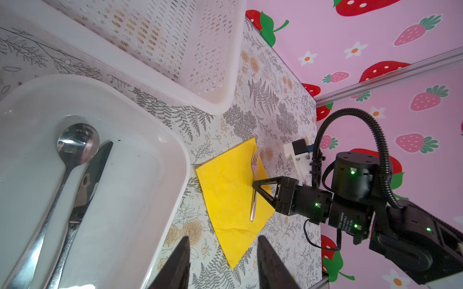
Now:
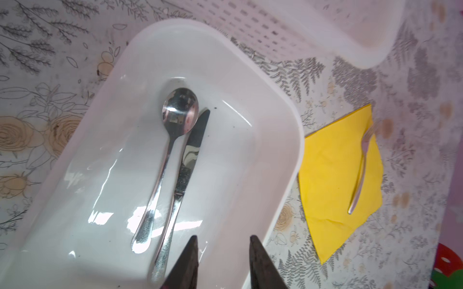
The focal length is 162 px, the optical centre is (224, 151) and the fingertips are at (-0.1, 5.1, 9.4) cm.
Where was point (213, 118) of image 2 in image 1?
[117, 149]
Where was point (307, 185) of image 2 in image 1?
[212, 201]
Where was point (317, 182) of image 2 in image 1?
[220, 198]
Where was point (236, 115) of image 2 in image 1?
[141, 146]
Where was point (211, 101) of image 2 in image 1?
[114, 134]
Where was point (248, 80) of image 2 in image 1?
[141, 119]
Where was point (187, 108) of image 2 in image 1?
[85, 140]
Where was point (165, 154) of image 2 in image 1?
[60, 183]
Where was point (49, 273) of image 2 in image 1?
out of view
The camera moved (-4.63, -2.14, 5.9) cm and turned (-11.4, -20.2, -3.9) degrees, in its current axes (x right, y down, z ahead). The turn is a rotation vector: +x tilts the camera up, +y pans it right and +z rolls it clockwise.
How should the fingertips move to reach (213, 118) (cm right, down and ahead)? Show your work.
In image 1: (117, 149)
Lens distortion: small
With the camera's turn undone = (117, 149) rotated by (11.4, 20.2, 3.9) degrees = (186, 114)
Disparity in x = 186 - 213 = -27 px
Pixels from centre = 186 - 224 = -38 px
Depth = (focal length × move right - pixels from centre × move ahead) / disparity = (162 × (-4.63) - (-38) × 5.9) / (-27) = (-750.06 - (-224.2)) / (-27) = -525.86 / (-27) = 19.5 cm
Right of the camera ≈ -1.4 cm
Down from the camera ≈ -3.7 cm
From the fingertips = (right, down, depth) - fingertips = (-1.4, -3.7, 19.5) - (-0.1, 5.1, 9.4) = (-1.3, -8.8, 10.1) cm
Between the fingers? no
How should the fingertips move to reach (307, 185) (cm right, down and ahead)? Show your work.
In image 1: (212, 201)
Lens distortion: small
With the camera's turn undone = (212, 201) rotated by (11.4, 20.2, 3.9) degrees = (267, 169)
Disparity in x = 267 - 307 = -40 px
Pixels from centre = 267 - 224 = 43 px
Depth = (focal length × move right - pixels from centre × move ahead) / disparity = (162 × (-4.63) - 43 × 5.9) / (-40) = (-750.06 - 253.7) / (-40) = -1003.76 / (-40) = 25.1 cm
Right of the camera ≈ 12.9 cm
Down from the camera ≈ 4.9 cm
From the fingertips = (right, down, depth) - fingertips = (12.9, 4.9, 25.1) - (-0.1, 5.1, 9.4) = (13.0, -0.2, 15.7) cm
Between the fingers? no
